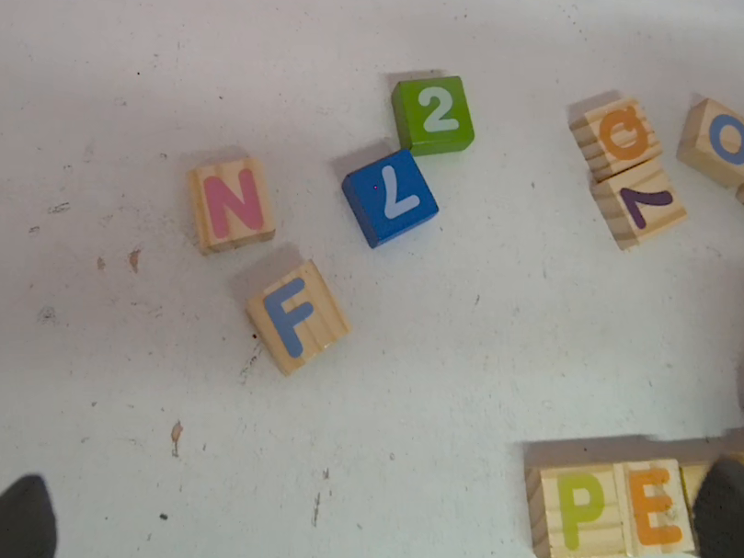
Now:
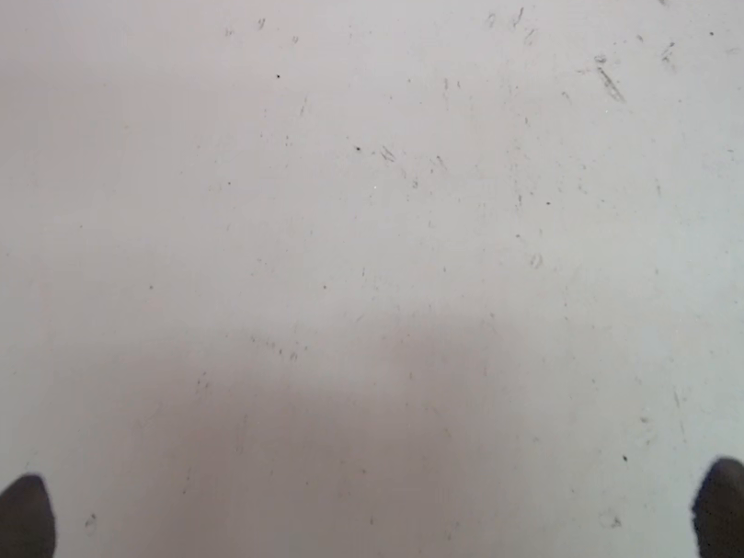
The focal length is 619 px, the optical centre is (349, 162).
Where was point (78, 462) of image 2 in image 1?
out of view
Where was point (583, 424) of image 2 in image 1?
[117, 56]
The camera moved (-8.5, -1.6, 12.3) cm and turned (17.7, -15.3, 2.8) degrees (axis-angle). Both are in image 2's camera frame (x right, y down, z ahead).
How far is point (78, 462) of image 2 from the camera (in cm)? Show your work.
Match in image 1: out of view, so can't triangulate
Depth by eye ≈ 16.0 cm
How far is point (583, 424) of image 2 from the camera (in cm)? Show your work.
Match in image 1: (117, 56)
Lens distortion: small, but non-square pixels can throw off triangulation
Depth by eye ≈ 15.7 cm
